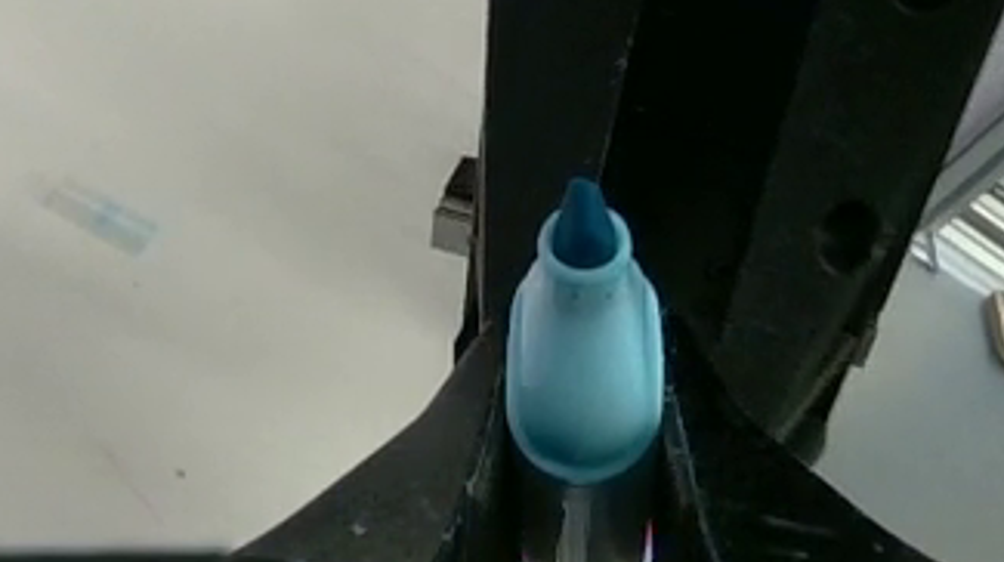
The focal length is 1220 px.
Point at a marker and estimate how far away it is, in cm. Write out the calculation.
Position in the image: (588, 372)
Edge pixels: (511, 432), (656, 432)
Size in pixels = 656 − 511 = 145 px
Actual size ≈ 1.3 cm
Distance = focal length × actual size / size in pixels = 1220 × 1.3 / 145 = 10.9 cm
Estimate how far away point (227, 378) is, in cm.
44.9
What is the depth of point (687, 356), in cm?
14.0
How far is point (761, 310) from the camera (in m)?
0.156
